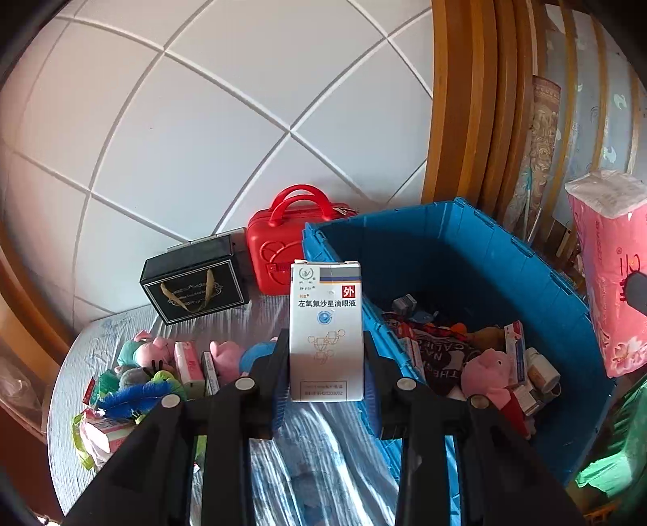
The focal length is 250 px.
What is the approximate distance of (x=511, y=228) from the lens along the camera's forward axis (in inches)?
36.46

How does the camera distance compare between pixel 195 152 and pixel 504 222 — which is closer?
pixel 195 152

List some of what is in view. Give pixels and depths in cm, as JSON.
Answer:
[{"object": "worktop", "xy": [324, 453], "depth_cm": 39.7}, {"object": "upright white cardboard medicine box", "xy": [326, 331], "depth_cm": 10.3}, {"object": "blue plastic crate", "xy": [465, 275], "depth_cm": 56.2}]

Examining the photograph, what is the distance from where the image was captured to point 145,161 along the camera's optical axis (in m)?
0.47

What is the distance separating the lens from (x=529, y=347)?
1.213ft

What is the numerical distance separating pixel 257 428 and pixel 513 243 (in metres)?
0.56

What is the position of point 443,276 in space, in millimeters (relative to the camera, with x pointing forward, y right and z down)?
(636, 334, 6)

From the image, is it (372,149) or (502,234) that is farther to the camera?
(372,149)

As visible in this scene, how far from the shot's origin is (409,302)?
0.63 m

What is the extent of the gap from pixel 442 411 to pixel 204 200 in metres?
0.70

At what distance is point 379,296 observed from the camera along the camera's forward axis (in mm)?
627

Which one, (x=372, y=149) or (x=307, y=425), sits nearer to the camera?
(x=307, y=425)

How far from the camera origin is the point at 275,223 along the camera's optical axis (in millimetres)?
587

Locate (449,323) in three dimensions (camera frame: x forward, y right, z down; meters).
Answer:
(0.594, 0.337, 0.131)

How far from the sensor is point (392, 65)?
51.0 centimetres

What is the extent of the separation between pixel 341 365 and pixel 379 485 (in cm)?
44.5

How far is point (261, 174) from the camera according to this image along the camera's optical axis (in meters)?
0.62

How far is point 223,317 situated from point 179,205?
1.123 ft
